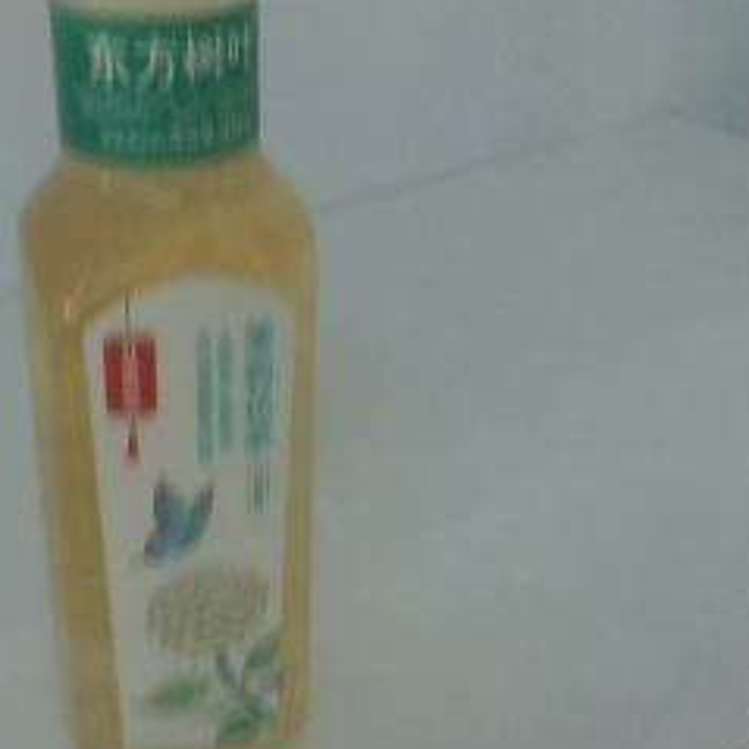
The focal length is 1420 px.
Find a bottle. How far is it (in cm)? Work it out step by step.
Pixel: (164, 220)
Endpoints: (31, 360), (312, 342)
Span in the image = sqrt((312 - 31)**2 + (360 - 342)**2) = 282 px
Actual span ~ 5.7 cm
Distance from the camera = focal length * actual span / span in the image = 1420 * 5.7 / 282 = 28.7 cm
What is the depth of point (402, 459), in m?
0.481
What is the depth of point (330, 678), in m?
0.383
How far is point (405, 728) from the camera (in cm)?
36.5
